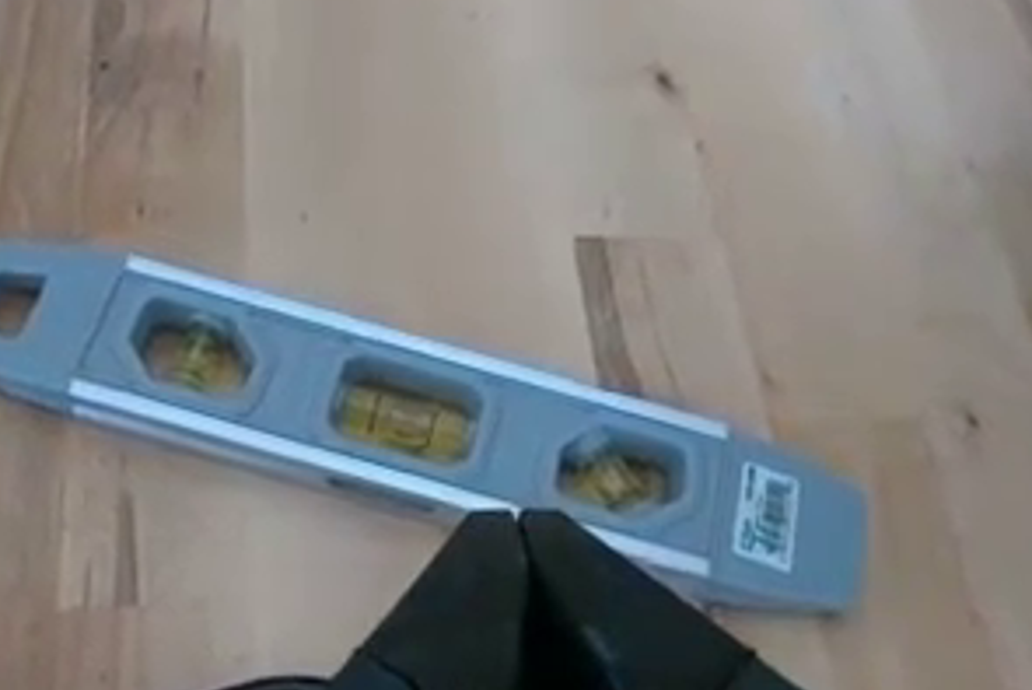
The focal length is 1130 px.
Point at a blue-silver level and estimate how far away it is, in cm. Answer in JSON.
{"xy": [131, 345], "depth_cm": 26.9}
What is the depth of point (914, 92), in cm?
35.9
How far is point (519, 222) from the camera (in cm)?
31.6
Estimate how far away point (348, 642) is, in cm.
25.5
